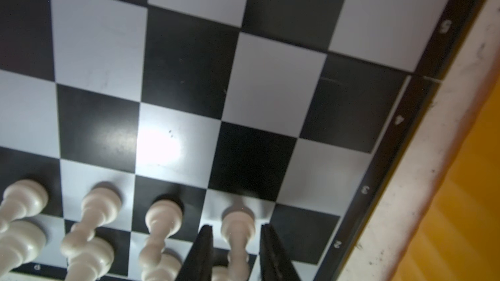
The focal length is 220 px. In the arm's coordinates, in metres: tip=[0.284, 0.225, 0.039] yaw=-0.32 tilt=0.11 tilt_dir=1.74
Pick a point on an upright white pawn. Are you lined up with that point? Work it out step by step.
Upright white pawn: at (237, 243)
Where the gripper would land: (233, 237)
Offset right in the image ≈ 0.001 m
Offset up in the image ≈ -0.001 m
Image right, in the arm's axes = (cos(yaw), sin(yaw)) = (cos(-0.32), sin(-0.32)) = (0.949, -0.315)
Image up, in the arm's axes = (-sin(yaw), cos(yaw)) = (0.315, 0.949)
Move = offset right × image right + offset up × image up = 0.001 × (0.949, -0.315) + (-0.001) × (0.315, 0.949) = (0.001, -0.001) m
Goal = tip + move = (0.284, 0.225) + (0.001, -0.001) = (0.285, 0.224) m
Distance to move = √(0.001² + (-0.001)²) = 0.001 m
Lined up (within 0.02 m)? 0.001 < 0.02, so yes
